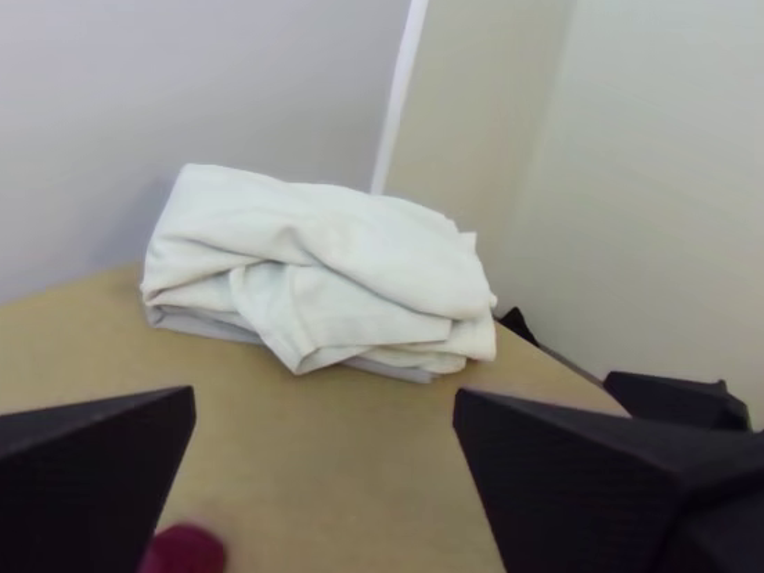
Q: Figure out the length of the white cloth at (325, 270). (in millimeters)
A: 289 mm
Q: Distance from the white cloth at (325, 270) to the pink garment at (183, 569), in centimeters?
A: 24.9 cm
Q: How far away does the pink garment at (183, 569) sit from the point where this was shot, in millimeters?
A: 214 mm
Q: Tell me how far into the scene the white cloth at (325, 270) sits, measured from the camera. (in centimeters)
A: 38.7 cm
